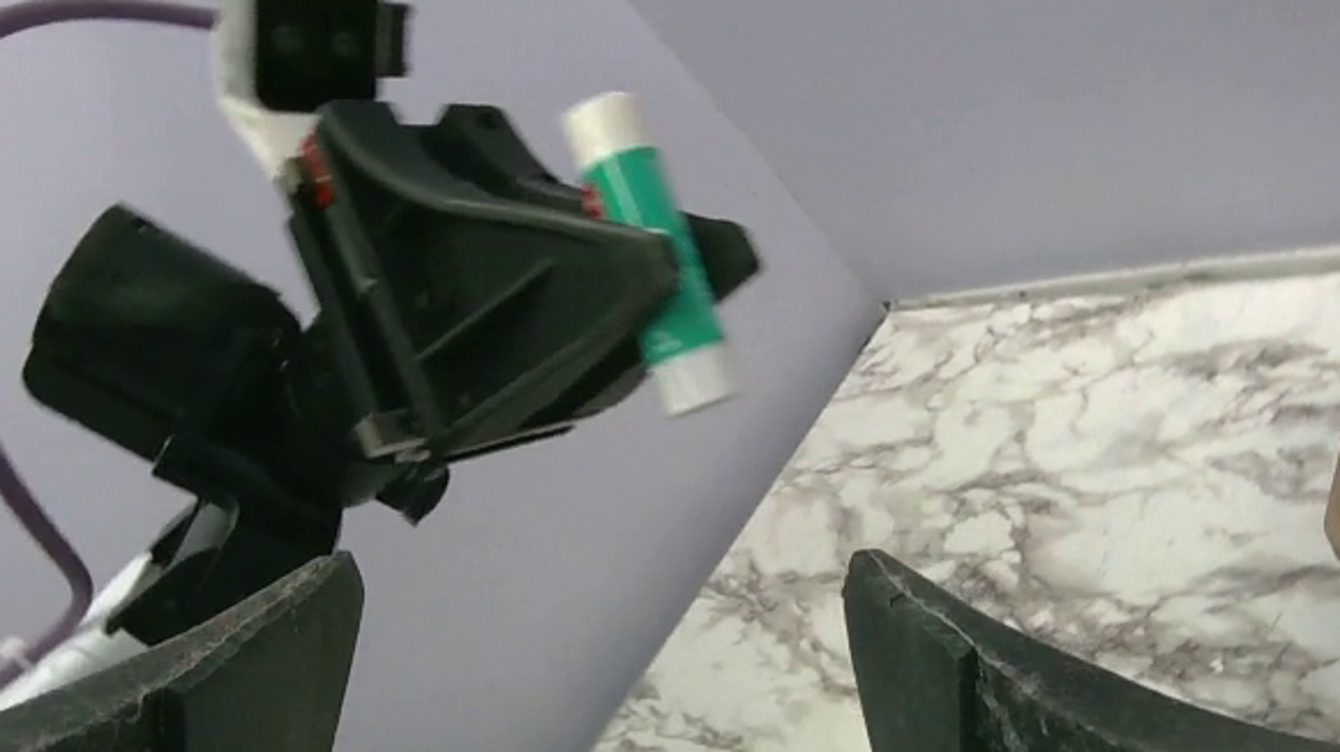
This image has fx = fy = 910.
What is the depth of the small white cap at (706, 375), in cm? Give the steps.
True size: about 1.7 cm
Edge pixels: (660, 392), (731, 366)
Size in pixels = sqrt((731 - 660)^2 + (392 - 366)^2) = 76 px
Distance from the camera = focal length * true size / size in pixels = 910 * 1.7 / 76 = 20.4 cm
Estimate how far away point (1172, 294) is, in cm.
70.5
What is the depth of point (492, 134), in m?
0.267
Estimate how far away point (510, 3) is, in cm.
80.3
